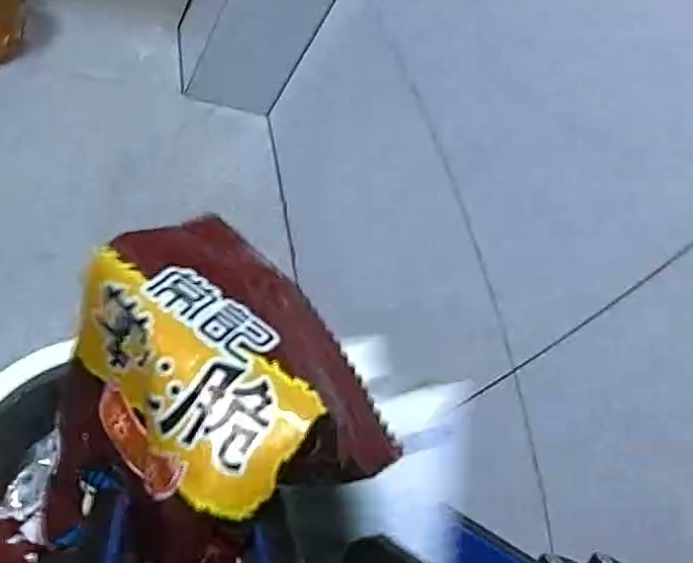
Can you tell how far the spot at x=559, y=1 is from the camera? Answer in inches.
18.1
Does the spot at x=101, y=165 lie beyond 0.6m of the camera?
yes
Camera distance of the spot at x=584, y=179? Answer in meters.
0.426
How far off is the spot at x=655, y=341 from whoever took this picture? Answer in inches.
14.0
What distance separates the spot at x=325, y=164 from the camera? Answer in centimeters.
78.4
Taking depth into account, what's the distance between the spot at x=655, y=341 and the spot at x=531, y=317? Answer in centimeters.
11.3
